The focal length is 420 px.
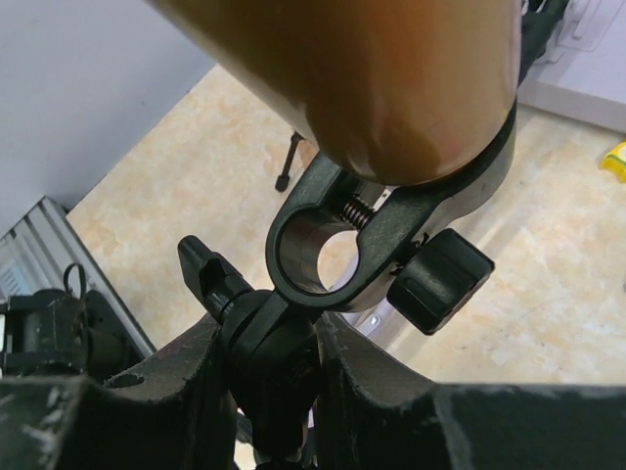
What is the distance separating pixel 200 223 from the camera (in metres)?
0.529

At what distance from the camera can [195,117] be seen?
604 mm

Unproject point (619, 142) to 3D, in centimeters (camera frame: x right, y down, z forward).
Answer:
(29.7, -9.0, 42.5)

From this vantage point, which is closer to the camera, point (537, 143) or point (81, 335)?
point (81, 335)

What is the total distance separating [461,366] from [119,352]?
13.93 inches

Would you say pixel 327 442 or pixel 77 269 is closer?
pixel 327 442

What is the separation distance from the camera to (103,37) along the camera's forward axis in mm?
559

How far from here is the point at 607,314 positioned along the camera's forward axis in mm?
371

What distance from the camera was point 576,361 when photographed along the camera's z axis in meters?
0.363

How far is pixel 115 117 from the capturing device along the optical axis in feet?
2.102

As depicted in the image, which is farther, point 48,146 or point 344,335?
point 48,146

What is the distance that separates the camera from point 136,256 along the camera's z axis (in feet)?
1.761

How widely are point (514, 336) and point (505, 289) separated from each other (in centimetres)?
4.3

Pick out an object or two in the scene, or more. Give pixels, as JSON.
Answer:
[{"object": "black mic tripod", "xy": [260, 323]}]

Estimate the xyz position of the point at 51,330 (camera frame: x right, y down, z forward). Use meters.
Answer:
(-0.235, 0.085, 0.363)

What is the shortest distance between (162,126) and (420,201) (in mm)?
597

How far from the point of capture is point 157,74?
649mm

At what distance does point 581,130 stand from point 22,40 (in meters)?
0.643
